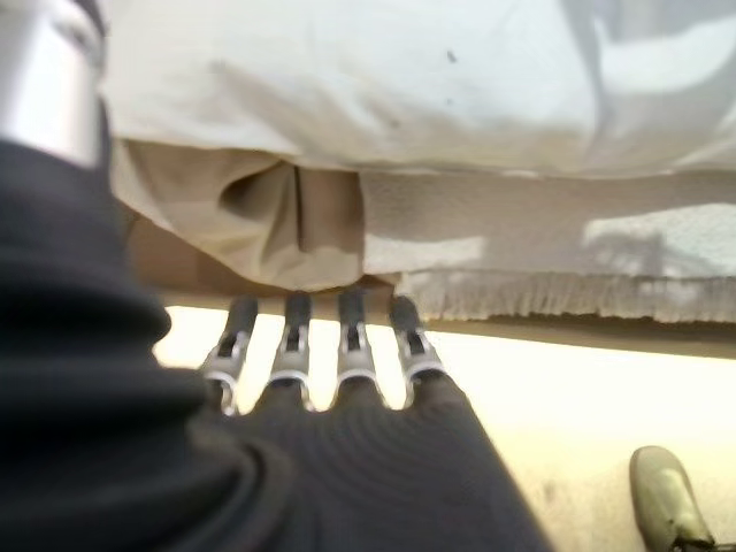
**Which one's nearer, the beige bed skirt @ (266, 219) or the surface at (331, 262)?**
the beige bed skirt @ (266, 219)

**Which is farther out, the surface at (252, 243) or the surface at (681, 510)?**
the surface at (681, 510)

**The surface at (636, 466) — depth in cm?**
~40.4 cm

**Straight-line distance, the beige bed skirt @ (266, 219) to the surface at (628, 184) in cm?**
~23.3 cm

